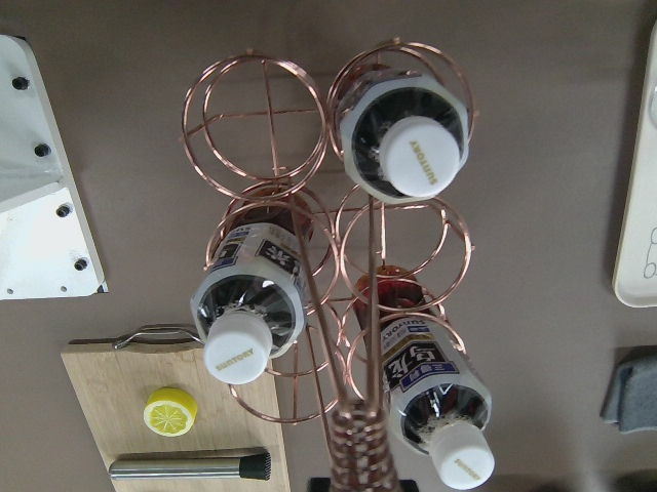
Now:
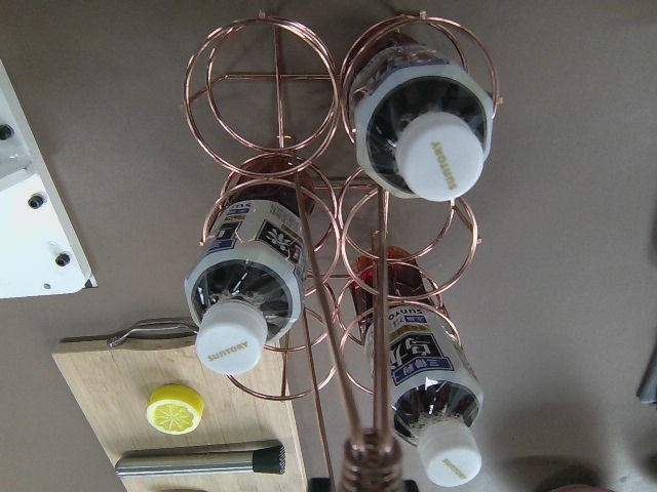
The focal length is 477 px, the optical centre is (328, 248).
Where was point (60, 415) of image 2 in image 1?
[61, 416]
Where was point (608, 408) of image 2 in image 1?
[574, 427]
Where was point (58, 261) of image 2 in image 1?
[76, 266]
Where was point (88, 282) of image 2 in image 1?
[100, 287]
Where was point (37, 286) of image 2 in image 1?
[55, 288]
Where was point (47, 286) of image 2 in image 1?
[64, 289]
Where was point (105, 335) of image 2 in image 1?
[111, 338]
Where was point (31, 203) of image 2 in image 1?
[58, 212]
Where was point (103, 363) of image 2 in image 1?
[107, 364]
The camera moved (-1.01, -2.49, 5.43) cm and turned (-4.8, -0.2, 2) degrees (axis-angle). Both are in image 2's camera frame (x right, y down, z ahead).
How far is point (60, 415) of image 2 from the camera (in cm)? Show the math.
In image 1: (61, 416)
Lens distortion: small
With the camera's turn undone = (61, 416) rotated by (4.8, 0.2, -2) degrees = (75, 381)
Parallax in y = 381 - 415 = -34 px
Pixels from centre = 381 - 248 = 133 px
Depth = (focal length * move down - pixels from centre * move ahead) / parallax = (477 * (-2.49) - 133 * 5.43) / (-34) = (-1187.73 - 722.19) / (-34) = -1909.92 / (-34) = 56.2 cm
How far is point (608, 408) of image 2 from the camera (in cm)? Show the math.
In image 1: (574, 427)
Lens distortion: small
With the camera's turn undone = (574, 427) rotated by (4.8, 0.2, -2) degrees = (575, 375)
Parallax in x = 575 - 608 = -33 px
Pixels from centre = 575 - 328 = 247 px
Depth = (focal length * move right - pixels from centre * move ahead) / parallax = (477 * (-1.01) - 247 * 5.43) / (-33) = (-481.77 - 1341.21) / (-33) = -1822.98 / (-33) = 55.2 cm
